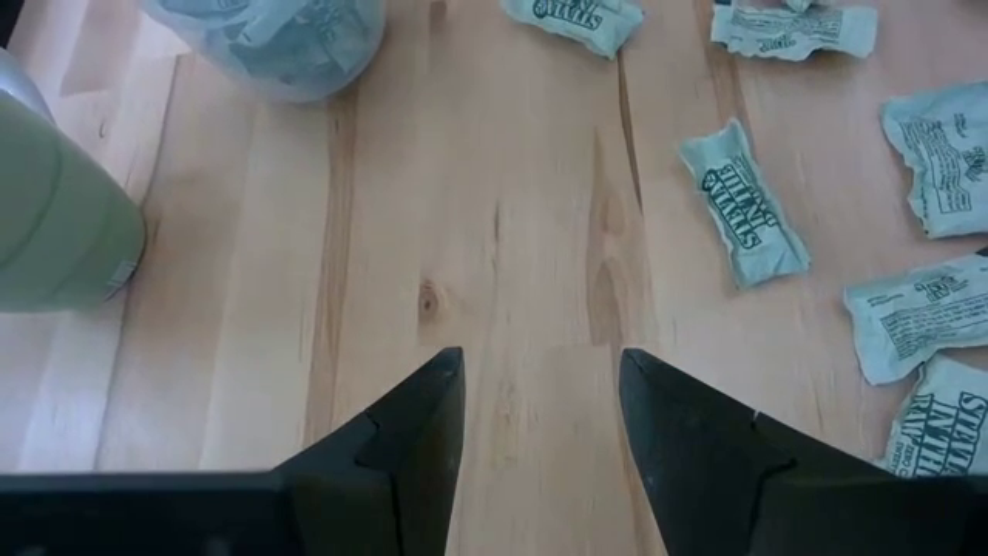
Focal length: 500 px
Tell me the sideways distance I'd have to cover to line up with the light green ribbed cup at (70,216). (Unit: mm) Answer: 174 mm to the left
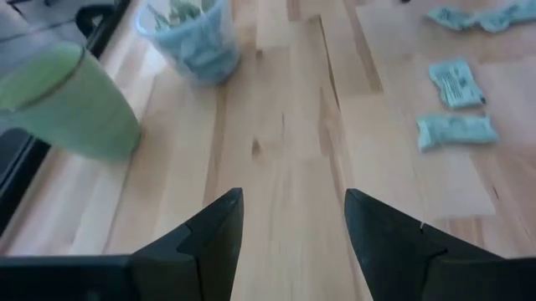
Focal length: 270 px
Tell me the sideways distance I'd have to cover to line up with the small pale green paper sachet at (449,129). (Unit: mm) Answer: 133 mm to the right
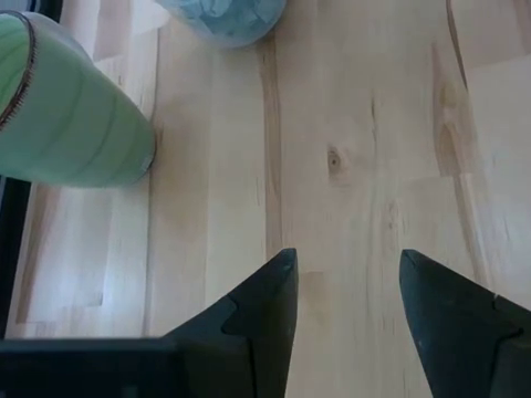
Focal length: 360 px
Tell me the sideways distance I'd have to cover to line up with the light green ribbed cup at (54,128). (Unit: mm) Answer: 153 mm to the left
